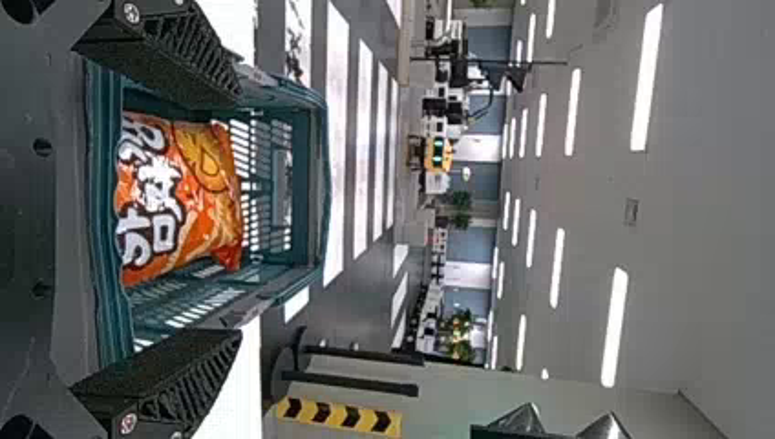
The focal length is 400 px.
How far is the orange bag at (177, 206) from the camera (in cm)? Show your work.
Actual span ~ 13.1 cm
Opposite edges: (169, 120), (183, 266)
Span in pixels = sqrt((183 - 169)**2 + (266 - 120)**2) = 147 px
Distance from the camera = focal length * actual span / span in pixels = 400 * 13.1 / 147 = 35.6 cm
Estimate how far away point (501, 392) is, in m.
2.748
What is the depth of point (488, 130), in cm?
1241.2
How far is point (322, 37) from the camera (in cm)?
290.6
